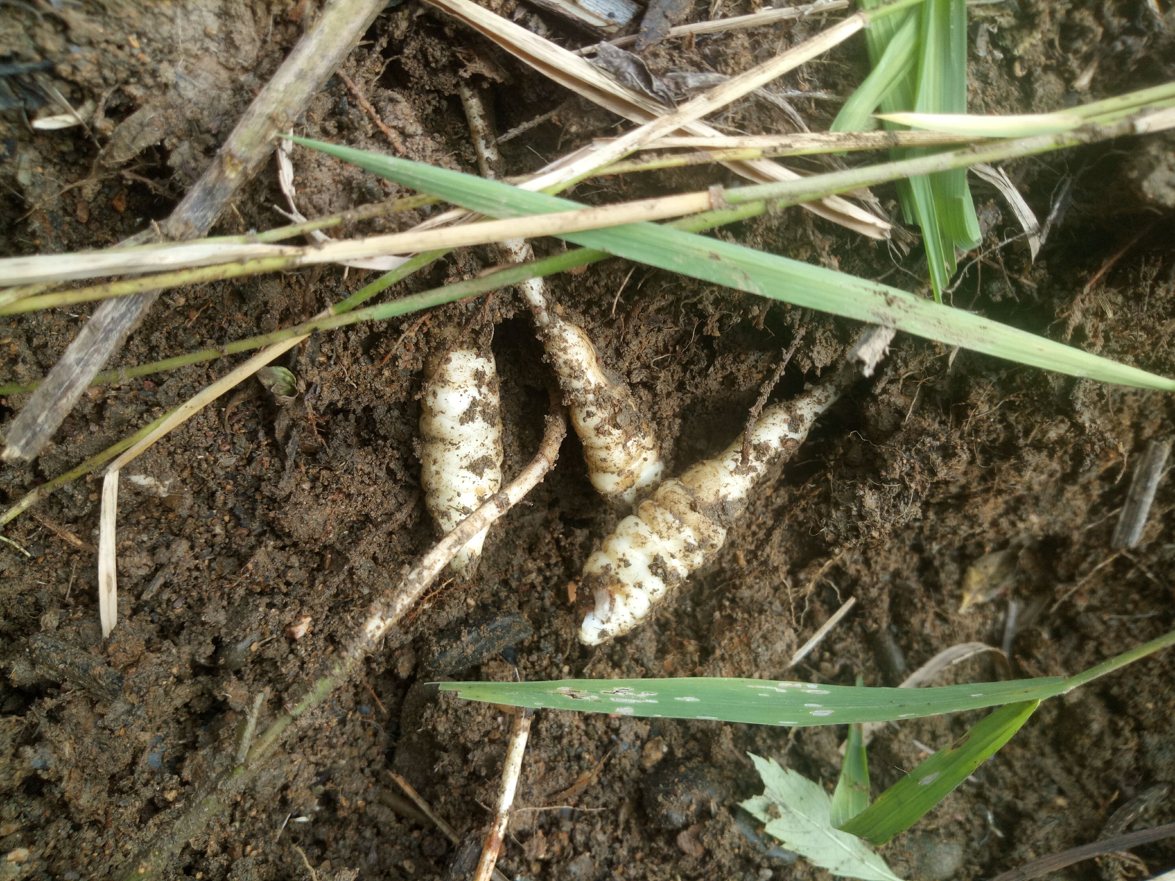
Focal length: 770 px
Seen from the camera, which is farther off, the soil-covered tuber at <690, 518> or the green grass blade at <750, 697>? the soil-covered tuber
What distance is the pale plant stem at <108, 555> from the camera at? 7.2 inches
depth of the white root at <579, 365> 7.5 inches
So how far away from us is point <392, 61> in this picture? 6.8 inches
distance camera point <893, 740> 8.6 inches
